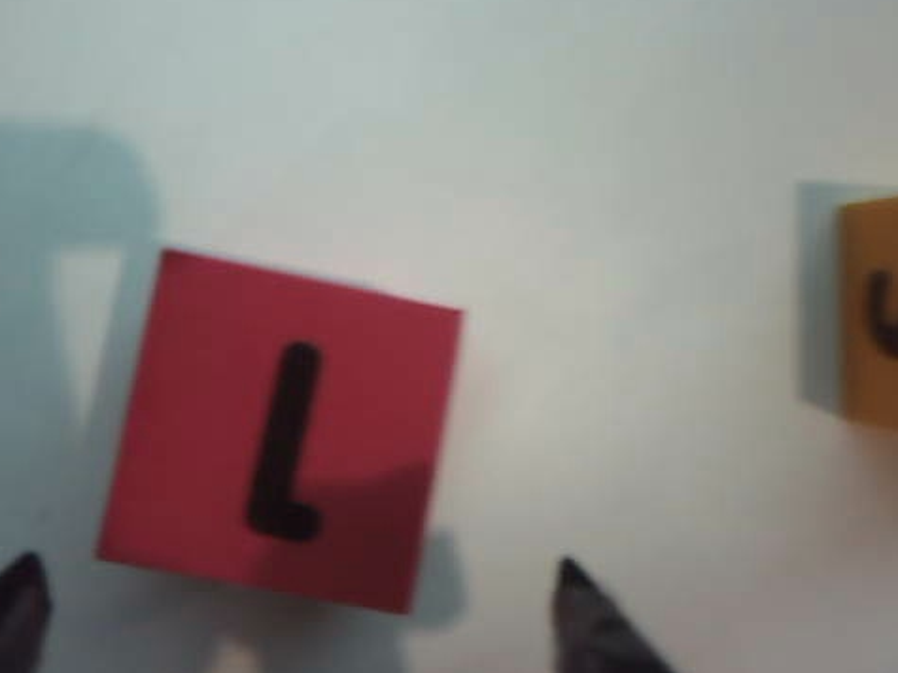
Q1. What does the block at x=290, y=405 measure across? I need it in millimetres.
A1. 50 mm

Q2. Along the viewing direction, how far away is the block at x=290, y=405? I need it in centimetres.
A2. 13.9 cm

